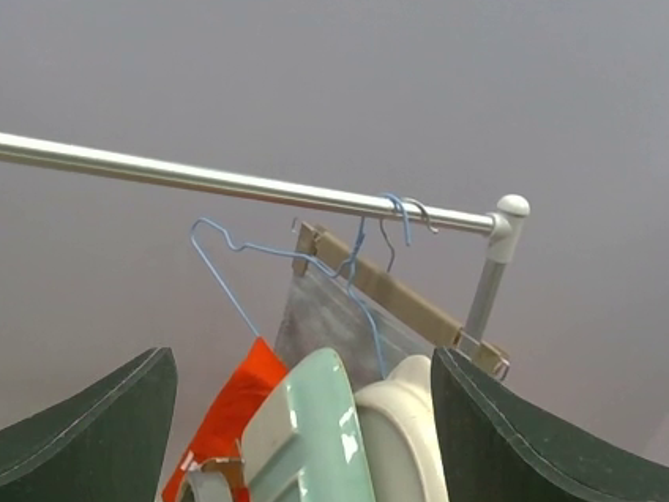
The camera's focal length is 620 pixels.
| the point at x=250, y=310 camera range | 79.5 cm |
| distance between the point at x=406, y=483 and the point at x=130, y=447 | 22.6 cm |
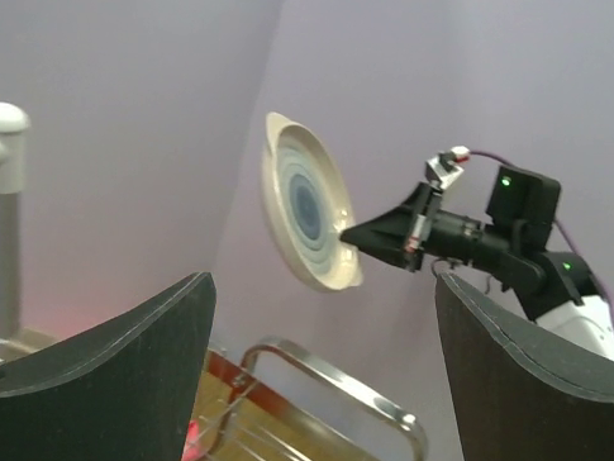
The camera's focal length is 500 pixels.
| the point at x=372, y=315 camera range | 88.8 cm |
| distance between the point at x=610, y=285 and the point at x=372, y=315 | 38.8 cm |
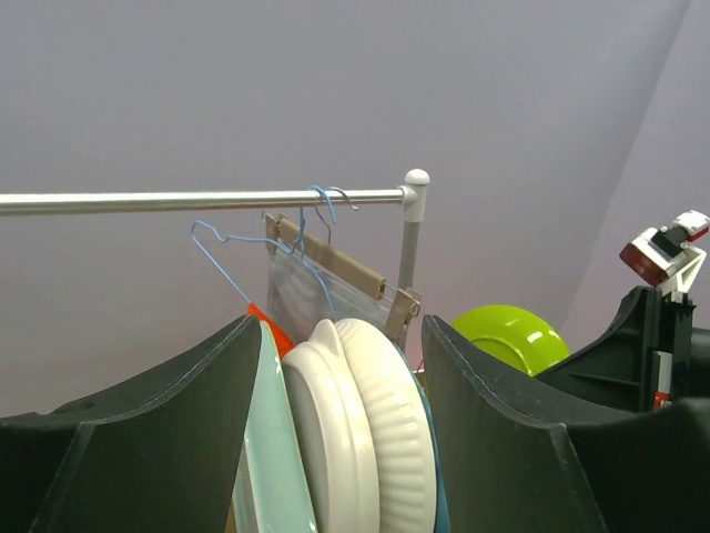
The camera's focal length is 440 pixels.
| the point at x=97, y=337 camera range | 73.2 cm |
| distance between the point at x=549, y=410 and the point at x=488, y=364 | 2.8 cm |
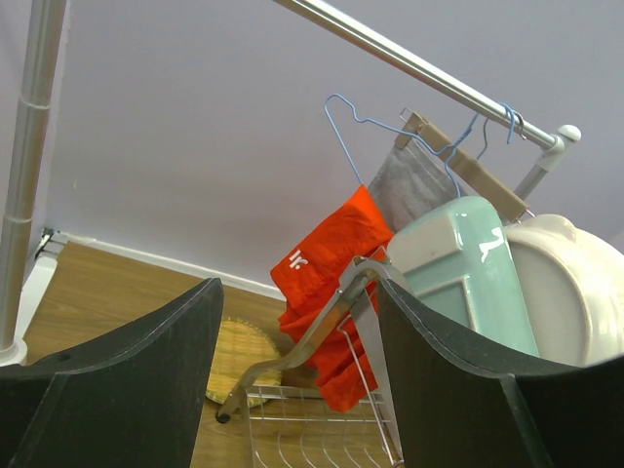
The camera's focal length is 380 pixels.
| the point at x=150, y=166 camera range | 68.8 cm |
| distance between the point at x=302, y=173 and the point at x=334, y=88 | 16.7 cm |
